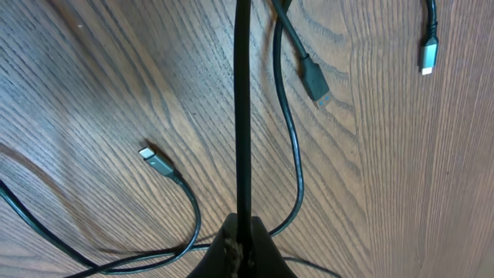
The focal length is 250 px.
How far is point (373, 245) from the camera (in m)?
0.357
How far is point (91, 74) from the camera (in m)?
0.143
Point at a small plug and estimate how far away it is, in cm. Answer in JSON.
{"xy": [314, 82], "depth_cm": 18.3}
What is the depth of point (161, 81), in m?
0.156
